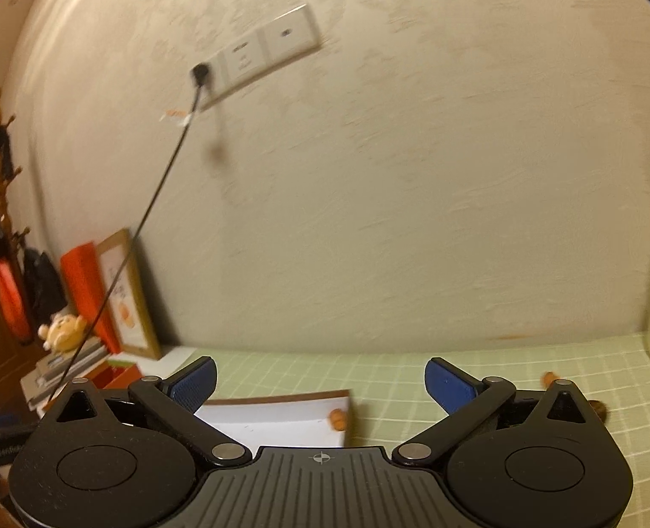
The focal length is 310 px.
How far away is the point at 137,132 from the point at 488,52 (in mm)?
694

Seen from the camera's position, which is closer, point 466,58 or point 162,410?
point 162,410

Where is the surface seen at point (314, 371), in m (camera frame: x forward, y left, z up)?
(0.480, 0.017, -0.168)

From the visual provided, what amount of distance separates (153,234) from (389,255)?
541mm

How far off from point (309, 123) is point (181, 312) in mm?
533

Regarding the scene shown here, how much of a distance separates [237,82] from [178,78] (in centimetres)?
16.6

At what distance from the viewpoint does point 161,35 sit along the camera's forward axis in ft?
1.578

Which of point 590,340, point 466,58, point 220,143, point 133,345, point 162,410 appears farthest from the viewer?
point 133,345

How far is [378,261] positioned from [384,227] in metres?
0.052

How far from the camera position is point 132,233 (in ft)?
2.322

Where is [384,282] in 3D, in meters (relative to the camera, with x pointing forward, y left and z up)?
(0.466, -0.088, -0.028)

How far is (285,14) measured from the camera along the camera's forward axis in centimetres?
37.7

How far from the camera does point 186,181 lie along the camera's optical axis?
57.0 cm

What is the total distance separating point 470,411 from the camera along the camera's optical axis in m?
0.069

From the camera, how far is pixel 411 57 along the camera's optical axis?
34.1 cm

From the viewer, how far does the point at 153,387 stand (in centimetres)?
7.9

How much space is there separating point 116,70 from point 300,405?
0.859m

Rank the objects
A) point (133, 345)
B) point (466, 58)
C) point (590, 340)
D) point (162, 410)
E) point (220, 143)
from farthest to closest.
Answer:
point (133, 345) > point (220, 143) > point (590, 340) > point (466, 58) > point (162, 410)

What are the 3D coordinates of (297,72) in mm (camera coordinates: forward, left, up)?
(411, 39, 283)

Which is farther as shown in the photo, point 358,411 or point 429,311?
point 429,311

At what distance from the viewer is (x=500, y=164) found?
341mm

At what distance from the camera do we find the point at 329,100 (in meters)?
0.407

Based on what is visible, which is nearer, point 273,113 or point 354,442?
point 354,442
